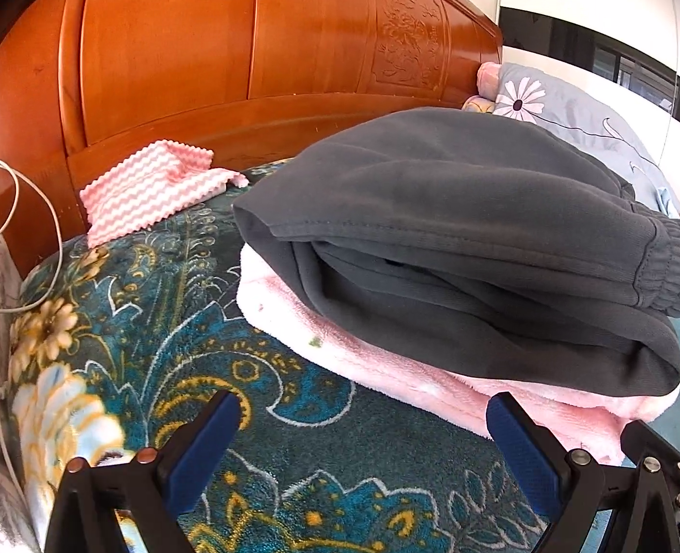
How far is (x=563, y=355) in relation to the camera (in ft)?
0.316

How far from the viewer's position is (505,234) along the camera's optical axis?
88mm

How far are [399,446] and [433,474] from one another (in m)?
0.023

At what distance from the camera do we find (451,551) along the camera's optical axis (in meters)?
0.083

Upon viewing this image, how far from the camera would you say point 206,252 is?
0.841ft

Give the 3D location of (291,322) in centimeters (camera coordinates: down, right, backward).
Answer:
(2.5, -2.7, -16.4)

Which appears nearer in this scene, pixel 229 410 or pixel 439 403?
pixel 229 410

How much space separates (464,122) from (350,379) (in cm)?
17.2

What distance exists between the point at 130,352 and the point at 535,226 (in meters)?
0.231

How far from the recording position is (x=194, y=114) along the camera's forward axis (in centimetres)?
36.3

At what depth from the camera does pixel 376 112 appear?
2.061 ft

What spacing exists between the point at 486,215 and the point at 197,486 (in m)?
0.127

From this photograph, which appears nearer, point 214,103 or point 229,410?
point 229,410

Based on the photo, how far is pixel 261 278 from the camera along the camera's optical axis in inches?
7.12

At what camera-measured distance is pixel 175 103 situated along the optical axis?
1.087 feet

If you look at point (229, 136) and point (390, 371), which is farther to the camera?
point (229, 136)

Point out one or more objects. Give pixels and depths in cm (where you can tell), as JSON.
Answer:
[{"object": "pink zigzag cloth", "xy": [147, 192], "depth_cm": 30.7}, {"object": "white cable", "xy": [60, 236]}, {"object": "teal floral blanket", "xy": [210, 352], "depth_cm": 17.3}, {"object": "folded pink fleece garment", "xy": [404, 376], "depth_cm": 14.0}, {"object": "wooden headboard", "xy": [210, 61]}]

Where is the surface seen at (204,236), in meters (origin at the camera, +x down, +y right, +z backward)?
(-0.042, -0.137, -0.279)
